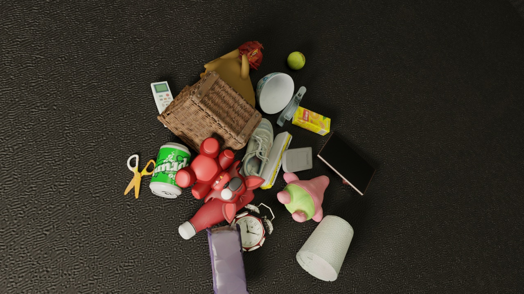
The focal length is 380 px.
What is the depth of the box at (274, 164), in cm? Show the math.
Endpoints: (286, 131), (263, 189)
Real span ≈ 19.9 cm
Span in pixels = √((286 - 263)² + (189 - 131)²) = 62 px
Depth = focal length × real span / span in pixels = 380 × 19.9 / 62 = 122.0 cm
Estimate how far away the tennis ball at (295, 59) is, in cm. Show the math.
Endpoints: (296, 51), (296, 70)
Real span ≈ 7.0 cm
Span in pixels = 70 - 51 = 19 px
Depth = focal length × real span / span in pixels = 380 × 7.0 / 19 = 140.0 cm
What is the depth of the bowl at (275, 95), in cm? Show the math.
Endpoints: (275, 72), (275, 113)
Real span ≈ 13.9 cm
Span in pixels = 113 - 72 = 41 px
Depth = focal length × real span / span in pixels = 380 × 13.9 / 41 = 128.8 cm
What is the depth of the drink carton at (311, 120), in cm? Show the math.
Endpoints: (294, 114), (330, 129)
Real span ≈ 13.7 cm
Span in pixels = √((330 - 294)² + (129 - 114)²) = 39 px
Depth = focal length × real span / span in pixels = 380 × 13.7 / 39 = 133.5 cm
